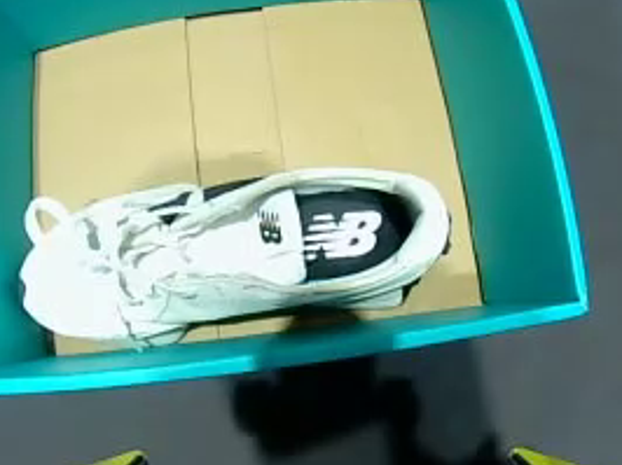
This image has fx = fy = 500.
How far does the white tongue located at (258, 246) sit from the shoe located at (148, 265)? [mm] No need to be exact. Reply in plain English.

They're about 67 millimeters apart.

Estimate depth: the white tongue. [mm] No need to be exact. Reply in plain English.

Roughly 271 millimeters.

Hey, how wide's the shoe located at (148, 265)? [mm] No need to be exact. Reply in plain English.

Close to 74 millimeters.

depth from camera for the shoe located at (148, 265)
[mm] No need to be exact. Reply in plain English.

Maybe 277 millimeters.

